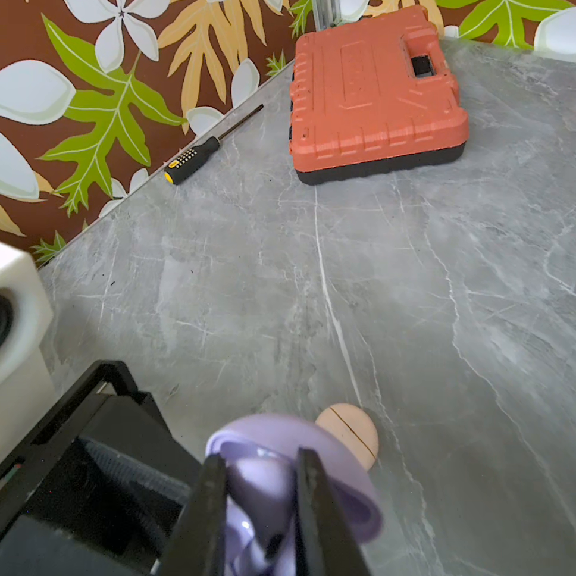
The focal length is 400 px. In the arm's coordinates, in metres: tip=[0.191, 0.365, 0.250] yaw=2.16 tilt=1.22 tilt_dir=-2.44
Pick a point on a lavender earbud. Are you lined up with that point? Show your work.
Lavender earbud: pixel (255, 485)
Going straight down, the gripper lands at: (262, 483)
Gap right in the image ~ -0.001 m
Gap up in the image ~ 0.000 m
Image right, in the arm's axes = (cos(yaw), sin(yaw)) = (cos(2.16), sin(2.16)) = (-0.556, 0.831)
Image up, in the arm's axes = (-sin(yaw), cos(yaw)) = (-0.831, -0.556)
Move = gap right * image right + gap up * image up = -0.001 * (-0.556, 0.831) + 0.000 * (-0.831, -0.556) = (0.001, -0.001) m
New position = tip + move = (0.191, 0.365) + (0.001, -0.001) = (0.192, 0.364) m
Distance to move = sqrt(0.001**2 + (-0.001)**2) = 0.001 m
Lined up (within 0.02 m)? 0.001 < 0.02, so yes
